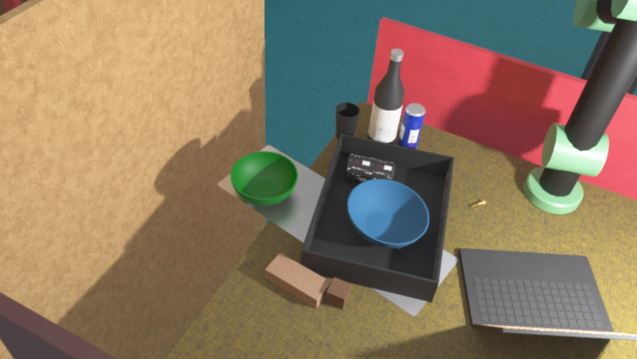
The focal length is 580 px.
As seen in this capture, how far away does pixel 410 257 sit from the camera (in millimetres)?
1346

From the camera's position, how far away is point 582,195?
147.7 cm

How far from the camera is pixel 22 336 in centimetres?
64.2

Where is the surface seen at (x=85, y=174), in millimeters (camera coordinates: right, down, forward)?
(-505, -12, 1253)

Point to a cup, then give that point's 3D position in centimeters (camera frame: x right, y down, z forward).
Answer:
[346, 119], at (7.4, -16.1, 154.2)

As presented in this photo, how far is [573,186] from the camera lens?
1.45 metres

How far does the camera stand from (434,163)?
1.51m

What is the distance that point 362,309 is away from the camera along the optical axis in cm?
124.4

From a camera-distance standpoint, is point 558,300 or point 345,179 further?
point 345,179

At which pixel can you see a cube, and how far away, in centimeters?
(338, 293), 122.0 centimeters

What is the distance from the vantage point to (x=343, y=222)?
4.616ft

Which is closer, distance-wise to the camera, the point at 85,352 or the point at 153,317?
the point at 85,352

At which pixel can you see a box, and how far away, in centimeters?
[297,280], 124.9 centimeters

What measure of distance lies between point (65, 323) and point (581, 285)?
121.2 cm

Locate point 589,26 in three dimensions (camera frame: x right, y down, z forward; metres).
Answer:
(0.638, -0.360, 1.366)

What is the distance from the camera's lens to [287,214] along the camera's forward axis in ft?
4.65

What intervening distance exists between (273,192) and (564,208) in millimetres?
733

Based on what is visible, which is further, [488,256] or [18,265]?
[488,256]

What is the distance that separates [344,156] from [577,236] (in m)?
0.62

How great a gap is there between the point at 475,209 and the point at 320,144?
4.984 ft

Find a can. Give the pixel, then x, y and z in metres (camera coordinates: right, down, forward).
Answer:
(411,126), at (0.246, -0.141, 1.531)
